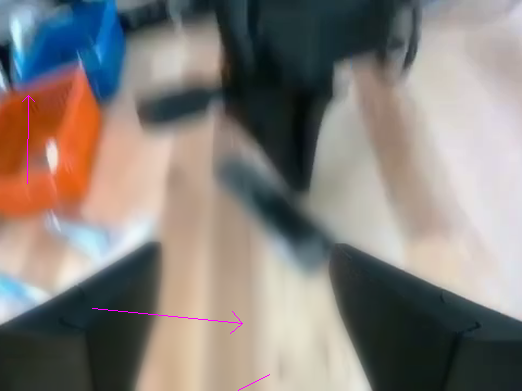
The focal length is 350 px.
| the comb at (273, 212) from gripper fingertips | 16.4 cm. |
